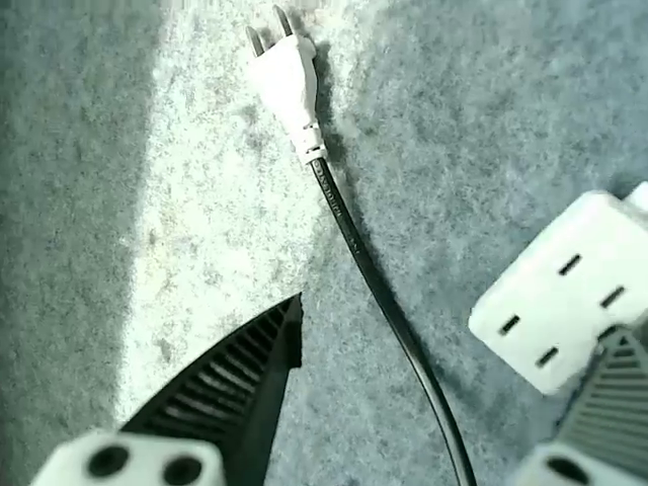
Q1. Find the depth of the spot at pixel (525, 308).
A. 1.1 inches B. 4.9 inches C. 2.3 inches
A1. B

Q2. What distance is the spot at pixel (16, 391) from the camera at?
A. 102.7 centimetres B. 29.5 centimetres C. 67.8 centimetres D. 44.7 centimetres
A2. B

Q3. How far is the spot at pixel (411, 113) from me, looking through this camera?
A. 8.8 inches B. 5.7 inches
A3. B

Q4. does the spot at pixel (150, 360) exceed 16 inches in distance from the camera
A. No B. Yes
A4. A

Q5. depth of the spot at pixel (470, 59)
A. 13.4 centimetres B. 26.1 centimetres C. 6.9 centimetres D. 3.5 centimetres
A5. A

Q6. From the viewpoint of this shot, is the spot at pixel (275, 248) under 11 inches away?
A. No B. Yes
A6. B

